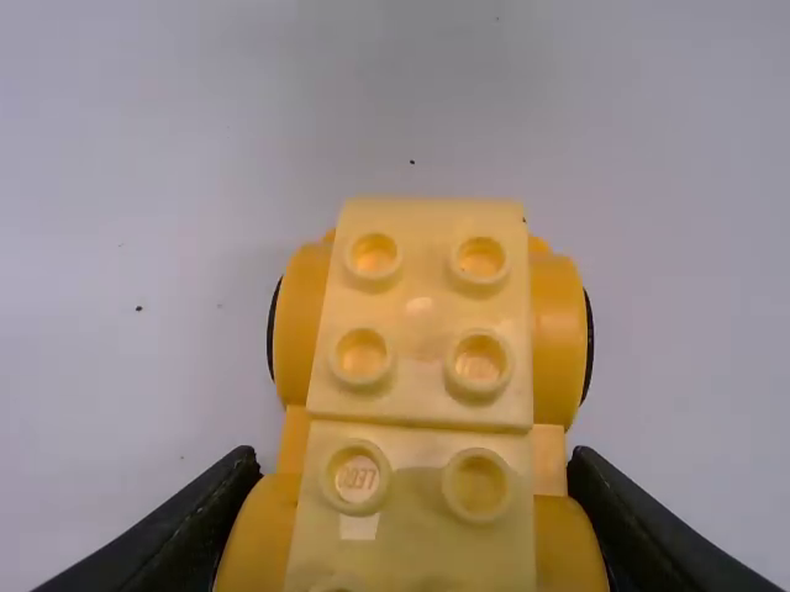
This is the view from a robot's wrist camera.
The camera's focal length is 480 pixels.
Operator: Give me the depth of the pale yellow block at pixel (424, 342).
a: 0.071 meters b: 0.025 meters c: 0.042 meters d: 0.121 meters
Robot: a: 0.071 meters
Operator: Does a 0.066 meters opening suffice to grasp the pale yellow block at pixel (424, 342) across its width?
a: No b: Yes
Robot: b: Yes
